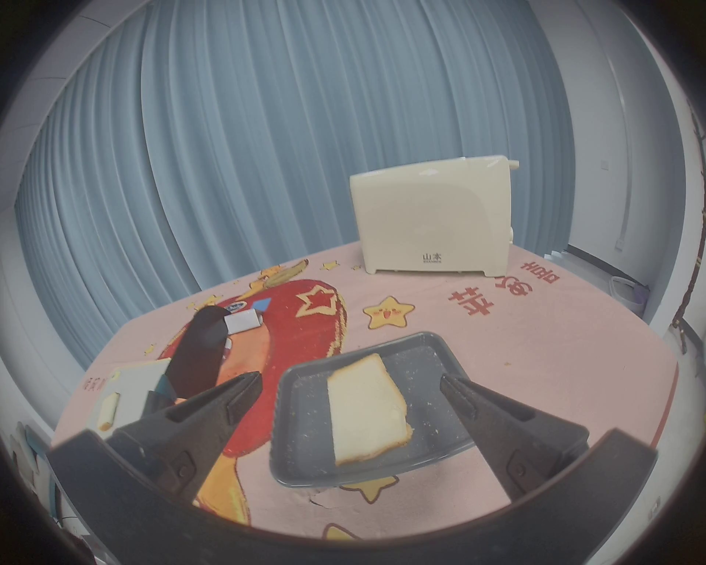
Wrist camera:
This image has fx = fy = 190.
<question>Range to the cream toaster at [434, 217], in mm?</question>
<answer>~228mm</answer>
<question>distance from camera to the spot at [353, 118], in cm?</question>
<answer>~69.7cm</answer>
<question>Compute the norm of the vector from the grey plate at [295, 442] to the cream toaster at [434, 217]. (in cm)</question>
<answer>~27.9cm</answer>
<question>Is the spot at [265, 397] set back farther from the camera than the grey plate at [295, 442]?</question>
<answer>Yes</answer>
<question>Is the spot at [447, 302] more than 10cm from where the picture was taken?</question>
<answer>Yes</answer>
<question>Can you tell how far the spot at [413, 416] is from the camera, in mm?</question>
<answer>~120mm</answer>
